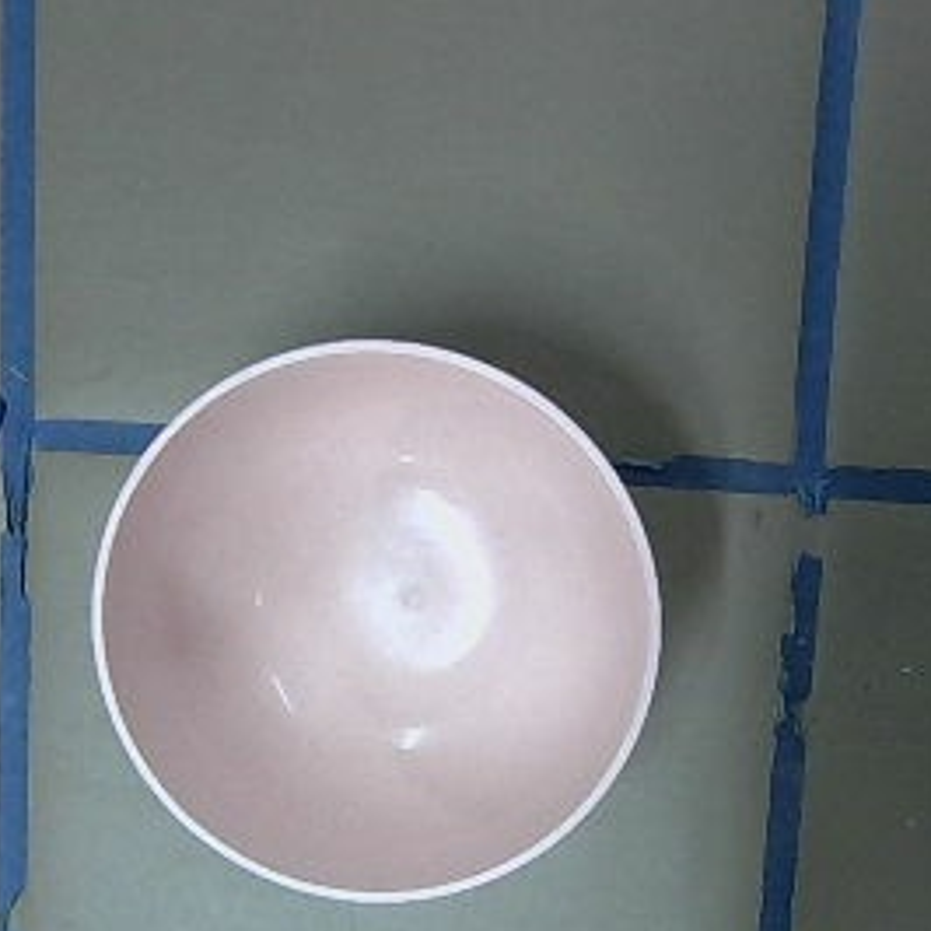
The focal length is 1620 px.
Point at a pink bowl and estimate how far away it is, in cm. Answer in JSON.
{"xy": [376, 596], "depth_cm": 48.2}
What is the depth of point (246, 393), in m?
0.424
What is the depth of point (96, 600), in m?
0.423
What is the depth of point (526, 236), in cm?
47.4
